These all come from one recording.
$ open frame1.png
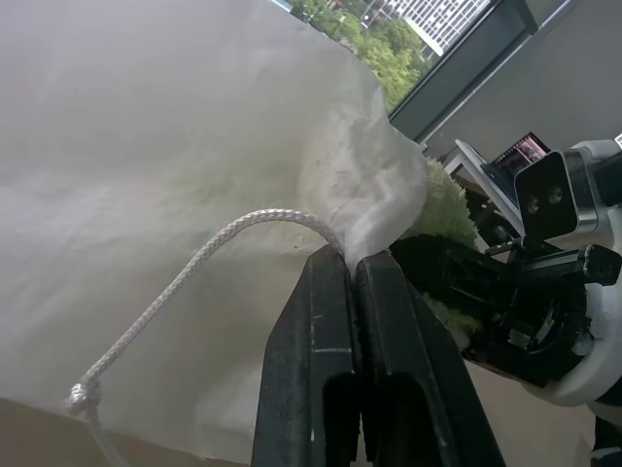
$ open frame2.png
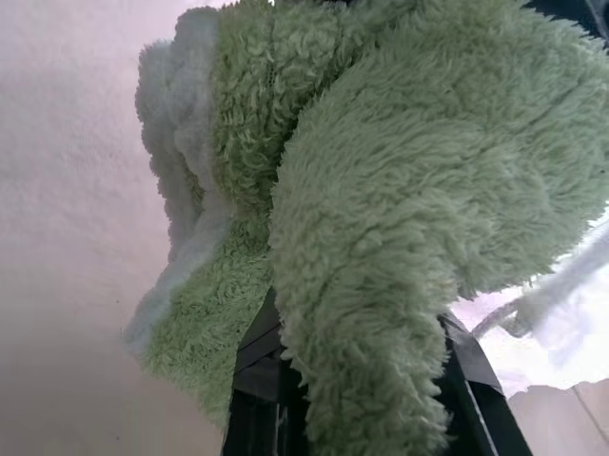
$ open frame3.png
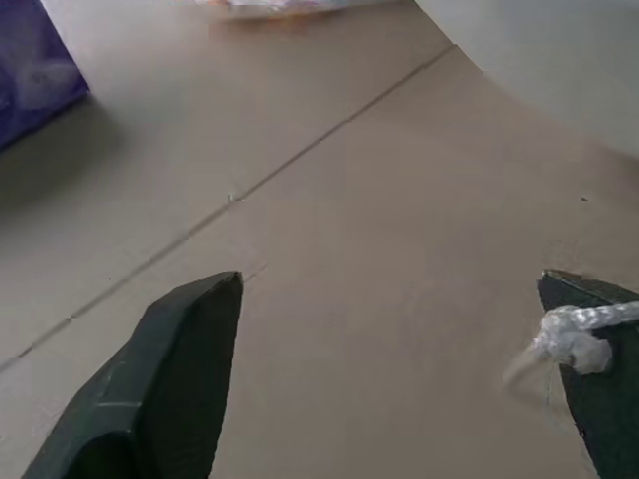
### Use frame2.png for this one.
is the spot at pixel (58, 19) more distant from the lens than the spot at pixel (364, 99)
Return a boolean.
True

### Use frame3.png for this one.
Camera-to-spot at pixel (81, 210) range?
Around 22.8 cm

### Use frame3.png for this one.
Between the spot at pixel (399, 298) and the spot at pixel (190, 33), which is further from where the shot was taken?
The spot at pixel (190, 33)

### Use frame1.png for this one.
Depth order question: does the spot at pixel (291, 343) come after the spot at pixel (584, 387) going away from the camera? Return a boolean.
False

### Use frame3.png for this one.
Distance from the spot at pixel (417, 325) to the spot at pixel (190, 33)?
Around 26.2 cm

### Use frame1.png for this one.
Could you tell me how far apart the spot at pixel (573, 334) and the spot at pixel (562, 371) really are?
Around 1.6 cm

